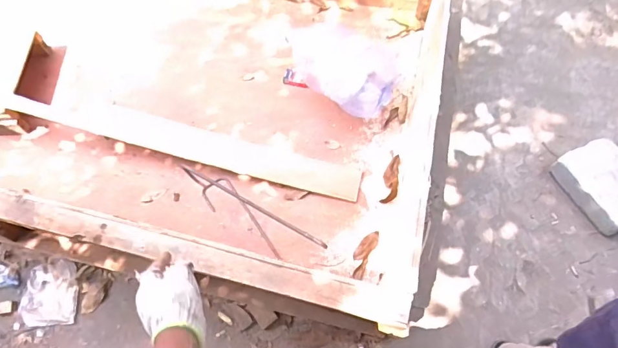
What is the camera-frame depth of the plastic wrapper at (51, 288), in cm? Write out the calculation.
Edges: (54, 258), (54, 325)
Real size across the line of sight ≈ 22.0 cm
Size in the image = 325 − 258 = 67 px
Focal length ≈ 400 px
Distance from the camera = focal length × real size / size in the image = 400 × 22.0 / 67 = 131.3 cm
